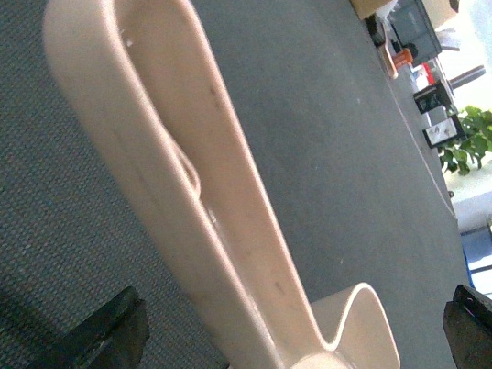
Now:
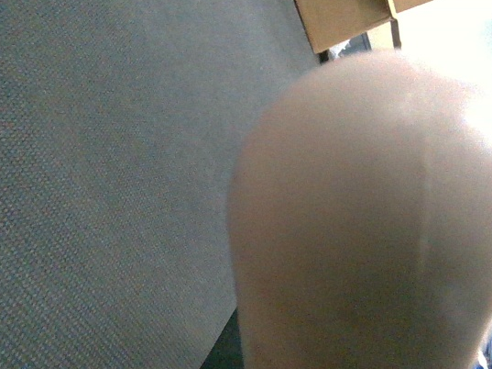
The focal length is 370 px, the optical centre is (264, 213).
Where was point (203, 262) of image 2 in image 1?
hidden
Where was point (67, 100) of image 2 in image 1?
hidden
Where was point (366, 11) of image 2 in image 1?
out of view
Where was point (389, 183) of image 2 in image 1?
out of view
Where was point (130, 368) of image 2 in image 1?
[191, 305]
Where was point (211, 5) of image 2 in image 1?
out of view
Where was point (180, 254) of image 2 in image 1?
hidden
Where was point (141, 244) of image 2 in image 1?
hidden
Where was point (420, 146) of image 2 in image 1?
out of view
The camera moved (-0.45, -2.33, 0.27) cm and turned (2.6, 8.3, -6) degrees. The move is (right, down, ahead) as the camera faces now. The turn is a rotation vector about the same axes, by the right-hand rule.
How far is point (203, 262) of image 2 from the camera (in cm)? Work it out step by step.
Match in image 1: hidden, so can't triangulate
Estimated depth ≈ 24.1 cm
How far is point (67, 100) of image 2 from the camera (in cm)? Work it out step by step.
Match in image 1: hidden, so can't triangulate
Estimated depth ≈ 18.2 cm
